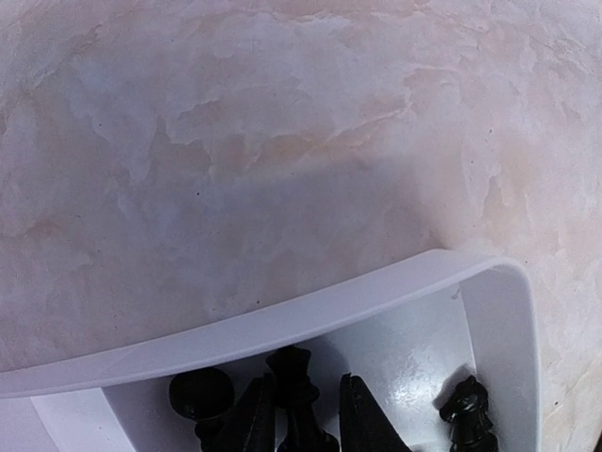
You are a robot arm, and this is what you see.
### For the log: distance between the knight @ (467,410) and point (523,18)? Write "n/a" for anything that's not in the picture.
149 mm.

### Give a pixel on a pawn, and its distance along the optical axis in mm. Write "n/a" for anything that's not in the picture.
(200,395), 88 mm

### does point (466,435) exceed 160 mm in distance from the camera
No.

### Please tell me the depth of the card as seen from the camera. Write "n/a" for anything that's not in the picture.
n/a

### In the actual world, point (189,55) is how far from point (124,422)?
133 mm.

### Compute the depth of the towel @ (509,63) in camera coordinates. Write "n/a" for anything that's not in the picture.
n/a

